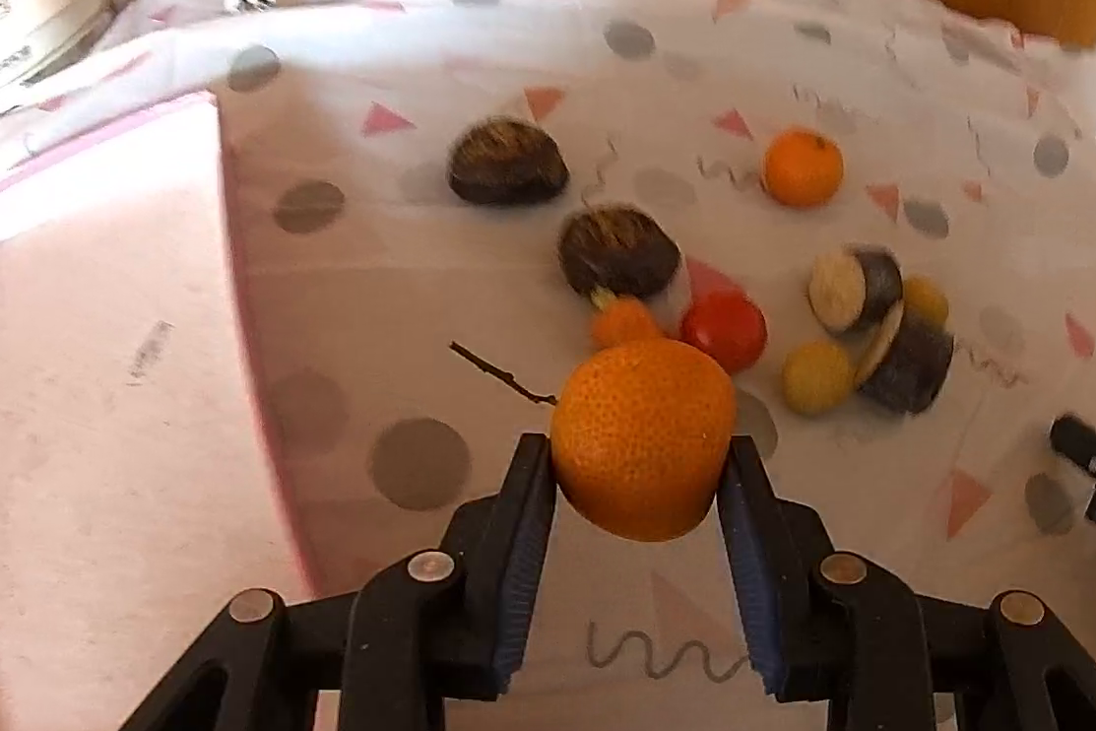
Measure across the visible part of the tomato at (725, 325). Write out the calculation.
Actual span: about 2.9 cm
Edges: (693, 303), (762, 351)
Apparent span = sqrt((762 - 693)^2 + (351 - 303)^2) = 84 px
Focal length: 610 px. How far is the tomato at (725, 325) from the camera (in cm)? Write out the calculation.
Depth = focal length * actual span / apparent span = 610 * 2.9 / 84 = 21.1 cm
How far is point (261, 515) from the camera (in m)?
0.139
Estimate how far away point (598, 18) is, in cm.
33.8
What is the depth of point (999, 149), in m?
0.356
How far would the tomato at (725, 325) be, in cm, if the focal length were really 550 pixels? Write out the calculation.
Depth = focal length * actual span / apparent span = 550 * 2.9 / 84 = 19.0 cm
